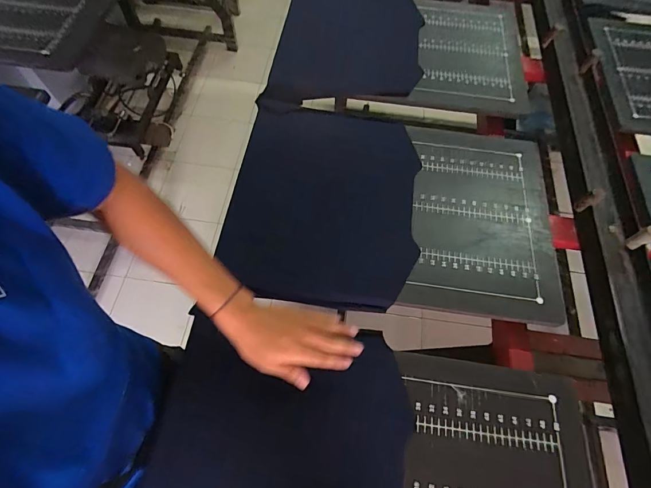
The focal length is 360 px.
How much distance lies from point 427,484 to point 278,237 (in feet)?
1.400

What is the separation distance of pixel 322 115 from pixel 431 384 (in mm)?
588

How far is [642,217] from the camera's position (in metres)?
0.703

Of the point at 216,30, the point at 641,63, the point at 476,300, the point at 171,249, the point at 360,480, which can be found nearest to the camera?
the point at 171,249

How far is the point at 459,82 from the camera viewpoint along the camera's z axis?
899mm

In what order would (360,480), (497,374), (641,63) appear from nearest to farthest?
(360,480), (497,374), (641,63)

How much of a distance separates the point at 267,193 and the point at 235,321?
0.264m

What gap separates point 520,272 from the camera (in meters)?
0.640

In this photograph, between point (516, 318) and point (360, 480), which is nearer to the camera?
point (360, 480)

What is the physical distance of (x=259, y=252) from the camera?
0.612 meters

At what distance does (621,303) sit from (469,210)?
0.288 metres

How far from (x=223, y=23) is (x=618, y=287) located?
2.653m

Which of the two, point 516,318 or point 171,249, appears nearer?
point 171,249

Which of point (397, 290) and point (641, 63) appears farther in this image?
point (641, 63)

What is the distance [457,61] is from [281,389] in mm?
940

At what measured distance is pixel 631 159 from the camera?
0.799 metres

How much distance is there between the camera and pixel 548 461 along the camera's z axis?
20.01 inches

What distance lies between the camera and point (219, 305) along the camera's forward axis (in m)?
0.476

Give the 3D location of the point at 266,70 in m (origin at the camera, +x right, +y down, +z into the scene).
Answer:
(-0.418, -1.234, 2.595)

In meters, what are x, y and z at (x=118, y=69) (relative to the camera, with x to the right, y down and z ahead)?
(-0.980, -0.825, 1.723)

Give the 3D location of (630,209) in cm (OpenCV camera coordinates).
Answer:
(59.9, -6.7, 71.6)

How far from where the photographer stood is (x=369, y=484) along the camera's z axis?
0.494m

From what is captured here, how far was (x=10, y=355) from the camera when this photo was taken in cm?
27.2
